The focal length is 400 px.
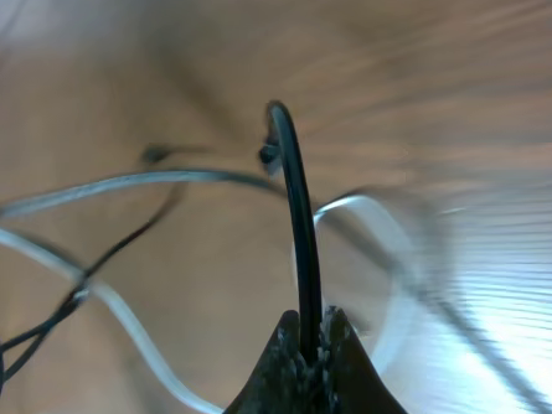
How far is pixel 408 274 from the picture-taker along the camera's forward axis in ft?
0.816

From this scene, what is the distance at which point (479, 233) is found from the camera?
0.706 ft

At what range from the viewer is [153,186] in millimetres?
421

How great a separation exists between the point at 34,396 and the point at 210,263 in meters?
0.740

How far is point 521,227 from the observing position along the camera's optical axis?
20.0 cm

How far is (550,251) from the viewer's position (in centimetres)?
19.4

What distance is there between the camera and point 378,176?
0.250 metres

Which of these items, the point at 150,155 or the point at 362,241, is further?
the point at 150,155

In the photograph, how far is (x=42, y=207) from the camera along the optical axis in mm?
632

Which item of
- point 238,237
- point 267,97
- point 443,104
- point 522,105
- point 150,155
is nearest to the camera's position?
point 522,105

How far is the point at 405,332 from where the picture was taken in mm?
258

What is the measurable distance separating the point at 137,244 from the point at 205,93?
0.679ft

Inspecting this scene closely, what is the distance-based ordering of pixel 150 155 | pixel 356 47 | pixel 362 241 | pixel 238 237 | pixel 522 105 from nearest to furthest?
pixel 522 105 < pixel 356 47 < pixel 362 241 < pixel 238 237 < pixel 150 155

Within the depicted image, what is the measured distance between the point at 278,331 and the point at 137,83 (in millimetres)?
381

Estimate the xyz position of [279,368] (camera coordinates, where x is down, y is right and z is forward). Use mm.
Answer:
(28, 1, 70)

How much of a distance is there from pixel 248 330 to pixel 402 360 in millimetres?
148

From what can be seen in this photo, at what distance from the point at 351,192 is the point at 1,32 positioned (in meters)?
0.618

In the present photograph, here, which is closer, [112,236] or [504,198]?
[504,198]

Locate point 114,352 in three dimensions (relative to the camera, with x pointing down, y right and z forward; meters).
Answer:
(0.197, -0.217, 0.559)

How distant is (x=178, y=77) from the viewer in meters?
0.364

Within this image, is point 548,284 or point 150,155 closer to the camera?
point 548,284

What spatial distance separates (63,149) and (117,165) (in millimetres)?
135

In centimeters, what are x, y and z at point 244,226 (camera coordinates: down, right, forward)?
(1.6, -2.5, 34.0)
